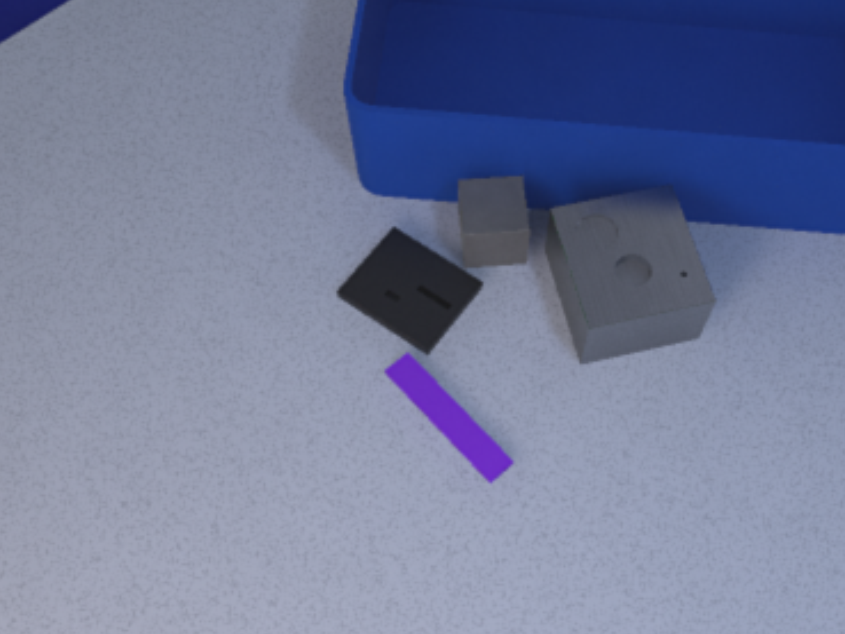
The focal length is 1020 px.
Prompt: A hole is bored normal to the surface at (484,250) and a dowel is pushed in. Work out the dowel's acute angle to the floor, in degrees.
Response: about 0 degrees

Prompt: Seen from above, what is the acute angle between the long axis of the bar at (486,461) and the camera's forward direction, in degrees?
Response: about 36 degrees

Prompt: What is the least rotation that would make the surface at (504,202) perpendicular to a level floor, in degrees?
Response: about 90 degrees

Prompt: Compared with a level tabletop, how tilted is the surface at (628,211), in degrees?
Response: about 0 degrees

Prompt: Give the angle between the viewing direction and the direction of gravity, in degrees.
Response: about 27 degrees

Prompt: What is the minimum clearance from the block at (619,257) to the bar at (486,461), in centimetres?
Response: about 9 centimeters

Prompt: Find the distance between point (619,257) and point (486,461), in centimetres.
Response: about 17 centimeters

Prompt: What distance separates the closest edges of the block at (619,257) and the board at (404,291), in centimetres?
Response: about 5 centimeters

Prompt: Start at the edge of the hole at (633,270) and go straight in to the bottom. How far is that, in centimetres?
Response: about 1 centimeter

